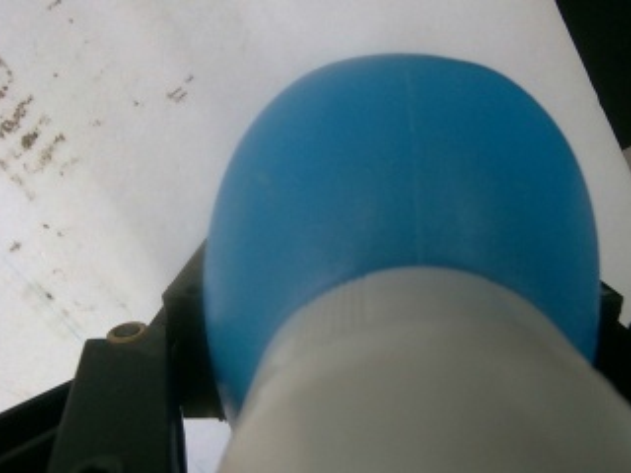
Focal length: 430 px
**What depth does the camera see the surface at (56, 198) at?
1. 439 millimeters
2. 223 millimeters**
2

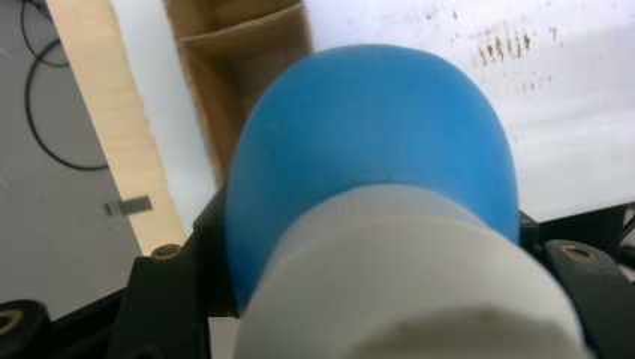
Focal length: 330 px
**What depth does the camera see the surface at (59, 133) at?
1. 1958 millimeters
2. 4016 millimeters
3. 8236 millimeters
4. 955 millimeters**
4

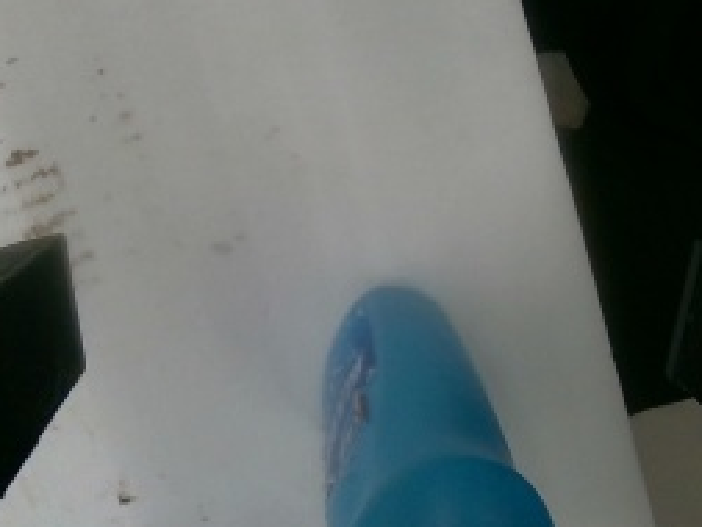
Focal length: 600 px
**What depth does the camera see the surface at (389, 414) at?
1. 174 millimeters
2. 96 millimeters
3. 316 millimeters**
1

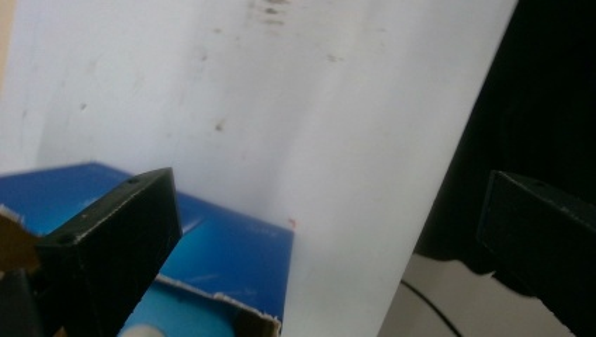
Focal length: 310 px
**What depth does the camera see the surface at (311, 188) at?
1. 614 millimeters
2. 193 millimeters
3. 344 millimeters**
3

